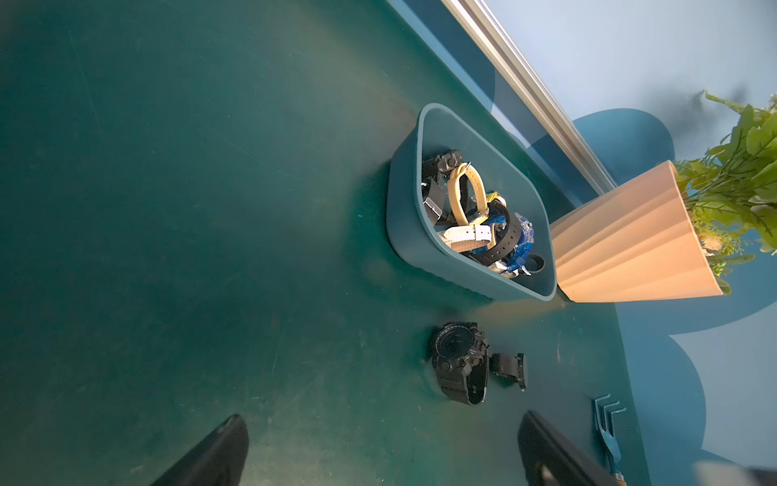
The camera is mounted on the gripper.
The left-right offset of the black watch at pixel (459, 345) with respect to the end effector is 69 mm to the right.
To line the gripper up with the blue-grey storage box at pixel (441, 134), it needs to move 63 mm to the right.
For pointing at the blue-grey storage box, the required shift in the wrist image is up.
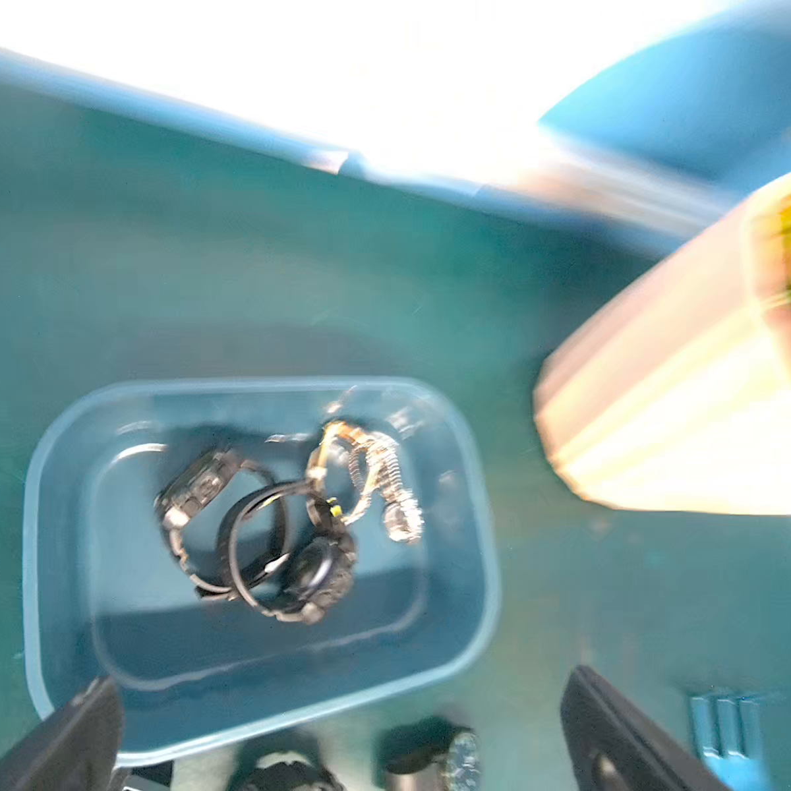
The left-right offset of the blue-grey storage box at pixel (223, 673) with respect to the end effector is 70 mm to the left.
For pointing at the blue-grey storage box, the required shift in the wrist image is down.
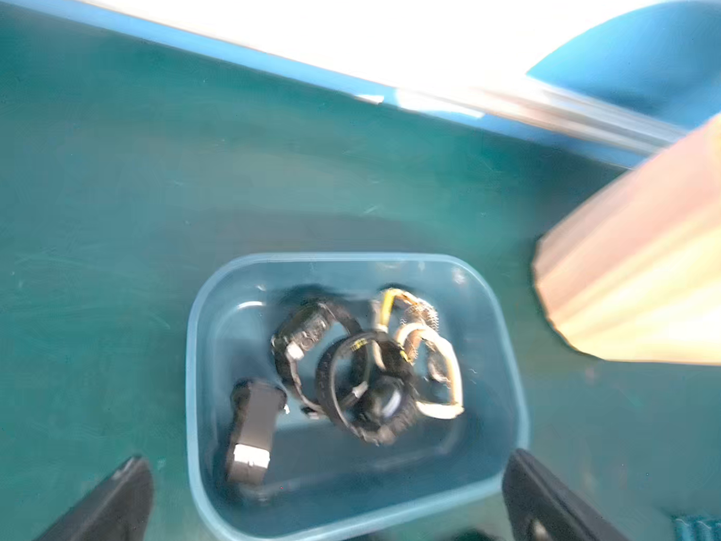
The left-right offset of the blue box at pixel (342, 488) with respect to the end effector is 10 mm to the right.
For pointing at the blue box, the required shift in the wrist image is down.
